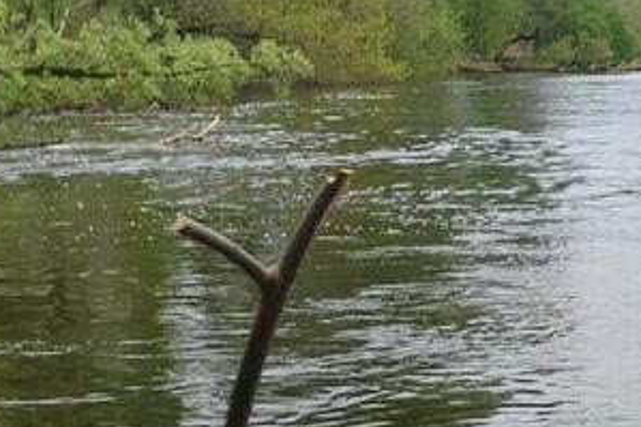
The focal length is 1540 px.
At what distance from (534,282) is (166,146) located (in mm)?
13940

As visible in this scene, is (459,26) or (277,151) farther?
(459,26)

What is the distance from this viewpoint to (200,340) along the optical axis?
10.5 m

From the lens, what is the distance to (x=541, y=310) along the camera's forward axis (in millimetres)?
11451

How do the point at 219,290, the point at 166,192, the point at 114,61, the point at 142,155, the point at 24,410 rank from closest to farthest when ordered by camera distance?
the point at 24,410 → the point at 219,290 → the point at 166,192 → the point at 142,155 → the point at 114,61

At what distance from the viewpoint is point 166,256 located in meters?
14.4

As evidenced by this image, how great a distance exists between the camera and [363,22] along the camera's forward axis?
54335mm

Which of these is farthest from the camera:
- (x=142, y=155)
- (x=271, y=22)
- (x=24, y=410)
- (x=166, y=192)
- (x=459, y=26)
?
(x=459, y=26)

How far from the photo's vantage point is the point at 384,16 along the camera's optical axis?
5575 cm

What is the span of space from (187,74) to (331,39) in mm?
19609

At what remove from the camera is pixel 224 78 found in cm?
3494

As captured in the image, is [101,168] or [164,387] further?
[101,168]

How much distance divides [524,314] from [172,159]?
42.7ft

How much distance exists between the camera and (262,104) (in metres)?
41.3

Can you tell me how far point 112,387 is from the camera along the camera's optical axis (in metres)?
9.18

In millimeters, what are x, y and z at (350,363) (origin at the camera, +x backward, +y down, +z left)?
(-9759, 948, -190)

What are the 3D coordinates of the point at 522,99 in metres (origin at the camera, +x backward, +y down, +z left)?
(-44.17, -3.27, -5.80)

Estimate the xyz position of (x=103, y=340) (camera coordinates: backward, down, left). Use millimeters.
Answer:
(-10586, 864, 1481)

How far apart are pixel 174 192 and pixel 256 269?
57.6 ft

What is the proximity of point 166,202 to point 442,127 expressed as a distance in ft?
47.2

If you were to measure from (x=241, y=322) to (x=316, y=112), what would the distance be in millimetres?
25840

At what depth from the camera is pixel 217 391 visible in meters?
8.99

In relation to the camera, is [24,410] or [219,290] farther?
[219,290]
